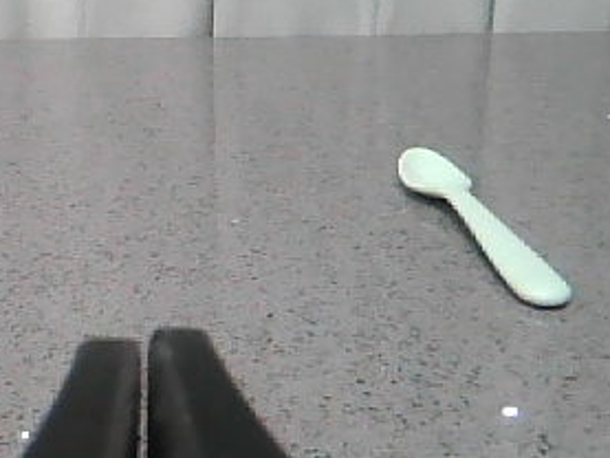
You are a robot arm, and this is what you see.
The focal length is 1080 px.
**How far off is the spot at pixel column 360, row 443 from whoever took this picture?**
approx. 36.6 centimeters

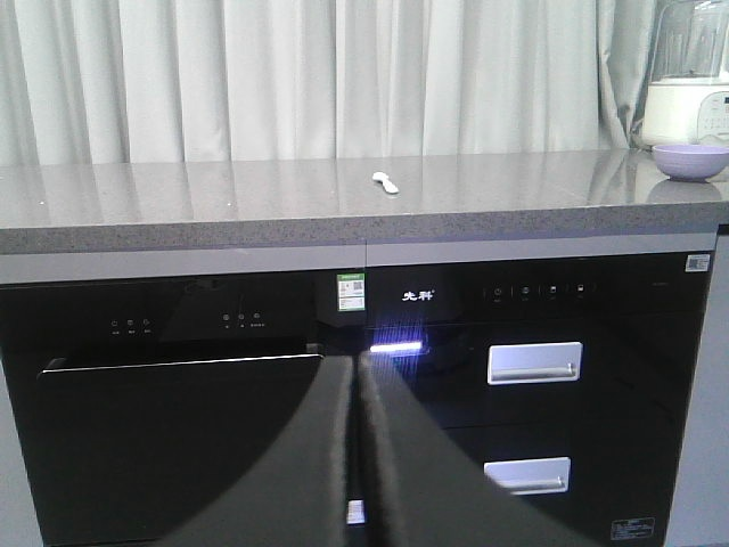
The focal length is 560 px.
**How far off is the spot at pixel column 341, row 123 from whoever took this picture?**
approx. 145.3 centimeters

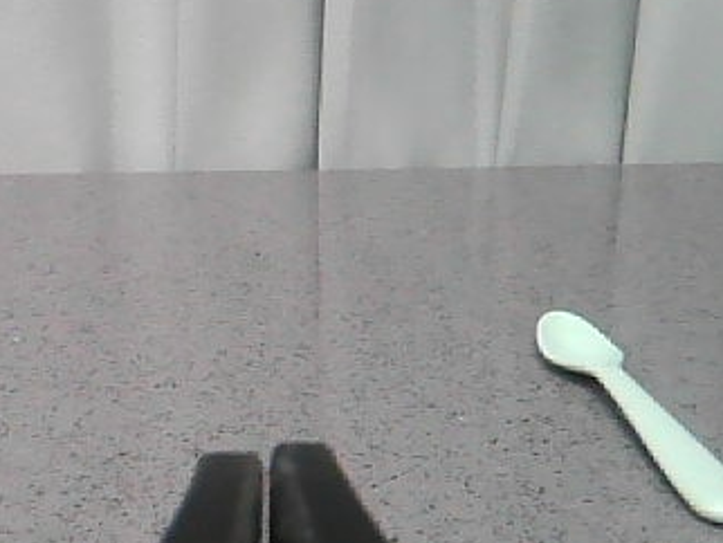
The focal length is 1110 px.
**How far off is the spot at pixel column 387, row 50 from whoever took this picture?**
approx. 80.7 centimeters

